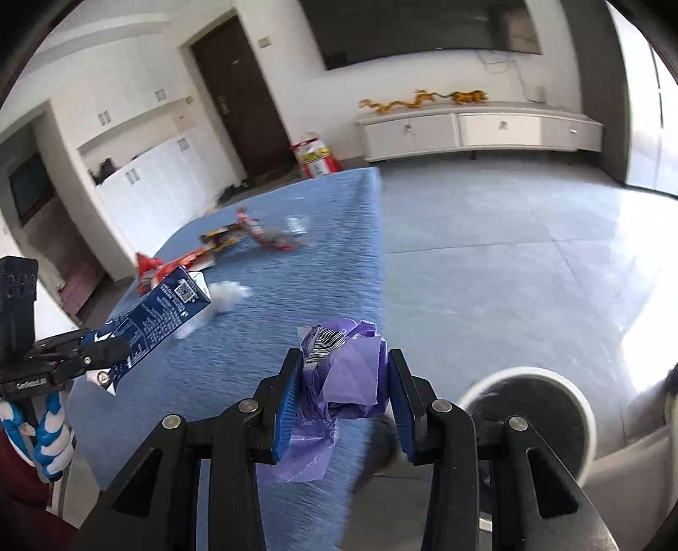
does the camera sit more than 5 centimetres from the purple wrapper at (348, 377)
Yes or no?
=> Yes.
does the camera sit more than 70 centimetres from the spot at pixel (392, 247)
Yes or no?
=> Yes.
does the camera sit more than 200 centimetres from the spot at pixel (226, 185)
Yes or no?
=> Yes.
